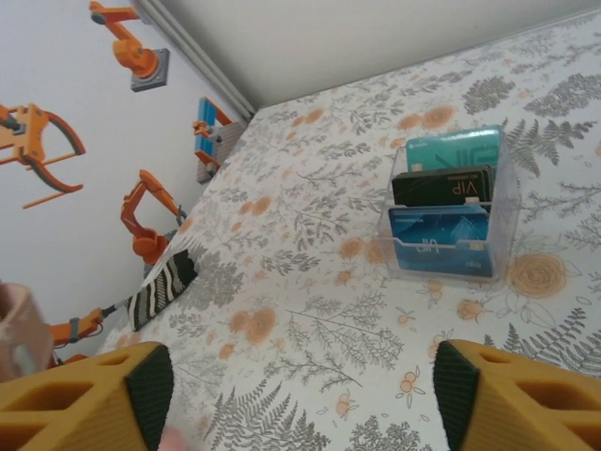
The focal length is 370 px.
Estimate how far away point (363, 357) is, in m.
0.34
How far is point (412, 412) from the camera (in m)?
0.28
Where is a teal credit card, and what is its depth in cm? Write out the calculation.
Location: (476, 146)
Opposite edges: (406, 151), (500, 146)
Span in the image = sqrt((500 - 406)^2 + (151 - 146)^2) = 94 px
Real span ≈ 8.5 cm
Depth = focal length * real span / span in the image = 370 * 8.5 / 94 = 33.5 cm
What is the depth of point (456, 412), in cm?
8.3
